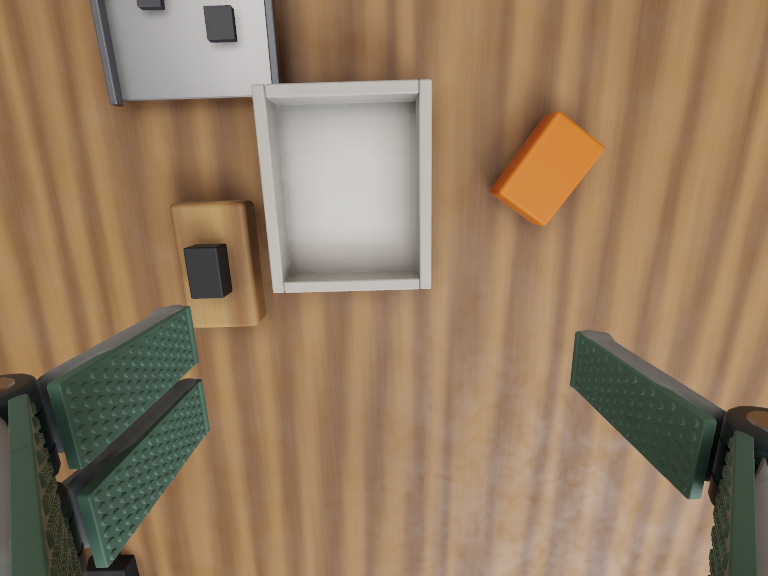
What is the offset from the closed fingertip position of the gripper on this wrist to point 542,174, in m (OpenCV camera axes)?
(0.149, -0.141, 0.196)

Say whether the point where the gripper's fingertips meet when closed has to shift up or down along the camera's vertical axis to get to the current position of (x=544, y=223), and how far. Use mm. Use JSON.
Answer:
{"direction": "up", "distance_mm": 97}

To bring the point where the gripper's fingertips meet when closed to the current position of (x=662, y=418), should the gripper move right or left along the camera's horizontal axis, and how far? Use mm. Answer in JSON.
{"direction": "right", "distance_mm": 84}

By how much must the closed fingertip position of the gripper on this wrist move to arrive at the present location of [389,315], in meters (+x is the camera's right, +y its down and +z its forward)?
(0.005, -0.003, 0.269)

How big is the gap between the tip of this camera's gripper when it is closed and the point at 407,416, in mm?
328

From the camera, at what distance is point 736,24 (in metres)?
0.367

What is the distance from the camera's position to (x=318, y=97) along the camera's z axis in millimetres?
327

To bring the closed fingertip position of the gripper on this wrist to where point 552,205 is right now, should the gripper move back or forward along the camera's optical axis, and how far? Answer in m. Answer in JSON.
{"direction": "forward", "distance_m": 0.203}

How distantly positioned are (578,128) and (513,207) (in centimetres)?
8.8

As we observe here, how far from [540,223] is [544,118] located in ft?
0.332

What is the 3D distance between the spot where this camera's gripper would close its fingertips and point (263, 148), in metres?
0.246

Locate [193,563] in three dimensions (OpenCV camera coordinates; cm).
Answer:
(-26.2, 37.9, 53.5)

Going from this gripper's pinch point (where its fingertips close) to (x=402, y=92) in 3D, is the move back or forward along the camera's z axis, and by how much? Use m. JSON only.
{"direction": "forward", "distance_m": 0.150}

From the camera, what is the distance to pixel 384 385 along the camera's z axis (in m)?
0.464

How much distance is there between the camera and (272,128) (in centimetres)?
34.3

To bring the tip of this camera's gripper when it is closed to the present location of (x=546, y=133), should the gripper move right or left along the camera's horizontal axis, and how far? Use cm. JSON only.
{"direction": "right", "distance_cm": 14.9}

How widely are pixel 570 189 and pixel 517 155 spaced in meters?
0.061

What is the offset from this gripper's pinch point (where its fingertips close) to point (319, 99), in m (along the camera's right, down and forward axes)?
(-0.057, -0.196, 0.162)

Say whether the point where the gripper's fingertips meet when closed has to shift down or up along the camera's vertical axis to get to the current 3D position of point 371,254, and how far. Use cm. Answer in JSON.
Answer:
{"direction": "up", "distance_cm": 6.8}

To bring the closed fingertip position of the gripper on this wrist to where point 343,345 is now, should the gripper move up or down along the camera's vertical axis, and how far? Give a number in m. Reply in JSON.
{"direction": "down", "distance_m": 0.033}
